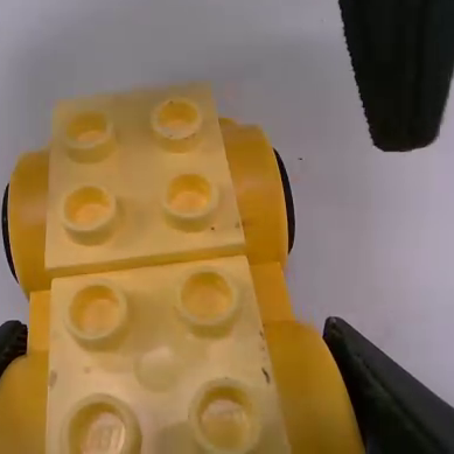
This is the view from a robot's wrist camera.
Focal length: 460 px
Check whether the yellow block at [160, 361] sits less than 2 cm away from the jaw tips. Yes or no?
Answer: No.
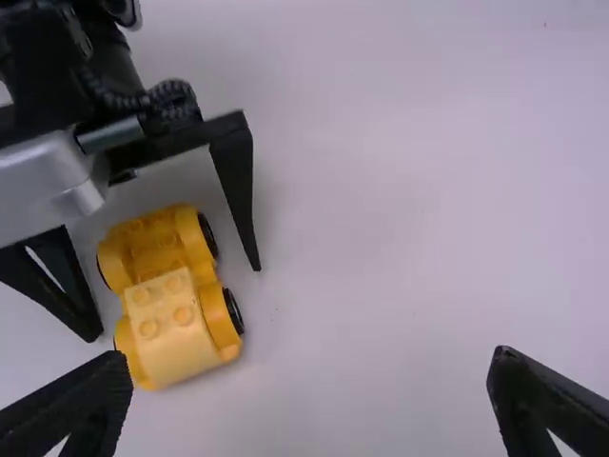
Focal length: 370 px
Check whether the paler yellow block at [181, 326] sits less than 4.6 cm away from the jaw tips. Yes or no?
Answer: No.
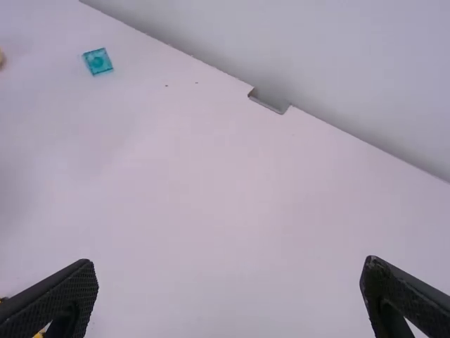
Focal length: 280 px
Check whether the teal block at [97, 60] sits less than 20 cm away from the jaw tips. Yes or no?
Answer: No.
